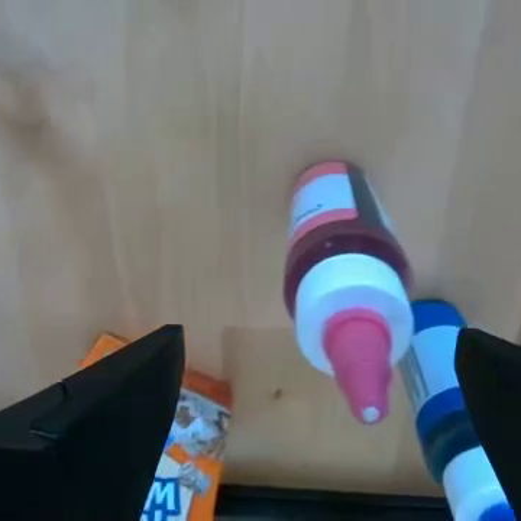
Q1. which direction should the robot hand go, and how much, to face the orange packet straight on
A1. The move is 4.5 centimetres to the left and 8.7 centimetres down.

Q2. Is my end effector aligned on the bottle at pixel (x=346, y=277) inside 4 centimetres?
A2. yes

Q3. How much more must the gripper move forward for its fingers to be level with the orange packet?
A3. Estimated 4.4 centimetres.

